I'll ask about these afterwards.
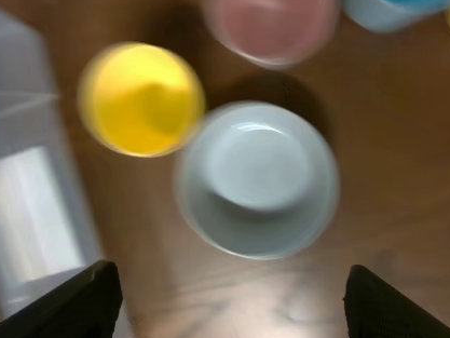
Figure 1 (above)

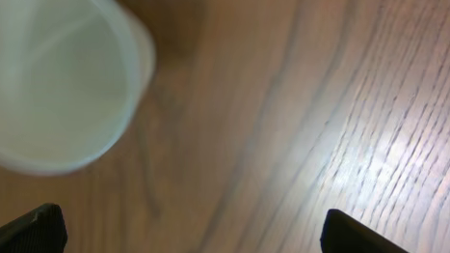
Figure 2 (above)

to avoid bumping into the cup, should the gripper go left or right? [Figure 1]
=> left
